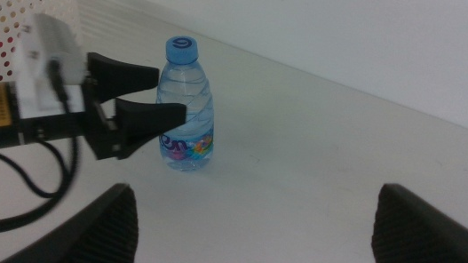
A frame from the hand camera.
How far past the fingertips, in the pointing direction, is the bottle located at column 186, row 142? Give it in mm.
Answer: ~298 millimetres
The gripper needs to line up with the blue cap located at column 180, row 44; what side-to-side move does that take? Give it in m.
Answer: 0.062 metres left
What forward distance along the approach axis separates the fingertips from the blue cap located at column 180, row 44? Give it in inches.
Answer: ~11.0 inches
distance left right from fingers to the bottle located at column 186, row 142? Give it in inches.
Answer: 2.5 inches left
